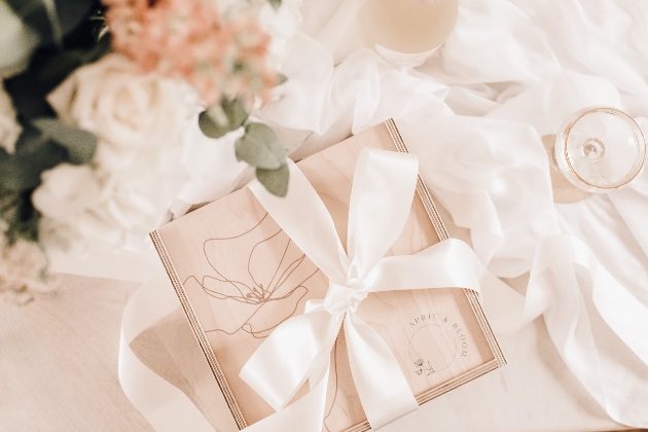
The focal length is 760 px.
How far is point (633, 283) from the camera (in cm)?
92.9
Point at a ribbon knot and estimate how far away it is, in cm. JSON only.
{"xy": [345, 296], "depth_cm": 77.3}
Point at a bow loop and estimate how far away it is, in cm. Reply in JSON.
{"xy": [379, 206], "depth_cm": 78.5}
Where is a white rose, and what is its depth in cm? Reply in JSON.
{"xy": [106, 201], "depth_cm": 51.9}
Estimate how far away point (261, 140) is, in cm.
57.9
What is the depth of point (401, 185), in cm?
78.3
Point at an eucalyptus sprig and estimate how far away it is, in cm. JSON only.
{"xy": [250, 143], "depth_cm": 57.9}
